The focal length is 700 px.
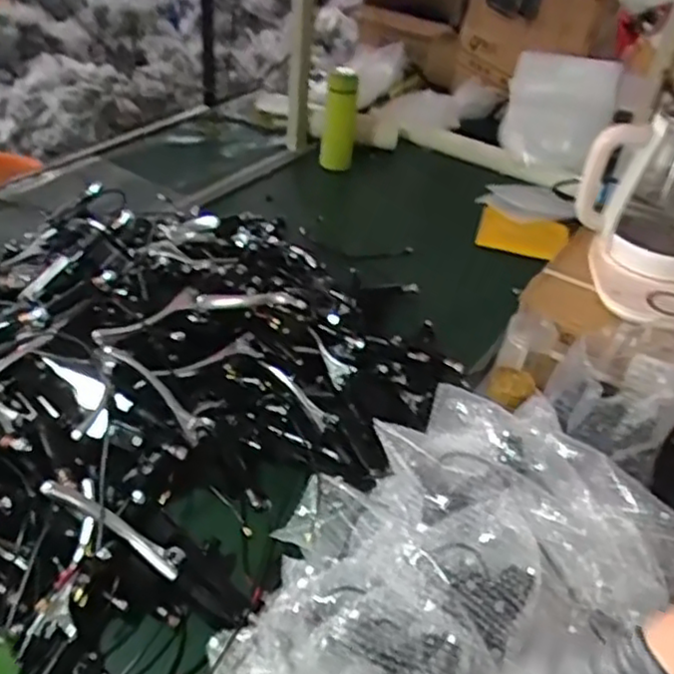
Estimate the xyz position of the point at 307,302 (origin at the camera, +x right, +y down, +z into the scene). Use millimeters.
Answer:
(-38, -45, 906)

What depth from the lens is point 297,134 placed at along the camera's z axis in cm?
154.2

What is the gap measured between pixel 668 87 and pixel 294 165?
2.434 ft

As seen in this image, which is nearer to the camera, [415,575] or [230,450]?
[415,575]

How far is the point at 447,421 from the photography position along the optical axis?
721 millimetres

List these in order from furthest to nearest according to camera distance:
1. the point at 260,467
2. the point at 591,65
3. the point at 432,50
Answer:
the point at 432,50
the point at 591,65
the point at 260,467

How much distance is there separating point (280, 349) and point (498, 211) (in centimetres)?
73.0

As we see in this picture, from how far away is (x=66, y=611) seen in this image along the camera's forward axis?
0.614m

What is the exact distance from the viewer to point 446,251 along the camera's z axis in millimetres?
1262

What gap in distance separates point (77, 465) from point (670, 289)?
729 millimetres

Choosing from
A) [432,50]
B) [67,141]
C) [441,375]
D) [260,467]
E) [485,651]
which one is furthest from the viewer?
[67,141]

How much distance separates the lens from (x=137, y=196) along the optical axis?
1.420 m

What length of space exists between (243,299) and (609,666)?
57.1cm

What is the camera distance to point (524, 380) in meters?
0.937

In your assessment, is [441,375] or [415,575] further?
[441,375]

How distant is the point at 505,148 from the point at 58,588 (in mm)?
1326

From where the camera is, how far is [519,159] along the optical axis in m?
1.578

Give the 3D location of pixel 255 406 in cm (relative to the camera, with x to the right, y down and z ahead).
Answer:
(-9.8, 8.4, 84.5)

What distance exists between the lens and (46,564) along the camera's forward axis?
2.143ft

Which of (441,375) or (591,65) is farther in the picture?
(591,65)

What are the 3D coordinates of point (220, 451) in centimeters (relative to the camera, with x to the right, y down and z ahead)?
(-13.6, 13.4, 82.1)

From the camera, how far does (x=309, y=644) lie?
54.3 centimetres

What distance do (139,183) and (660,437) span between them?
108.2 cm
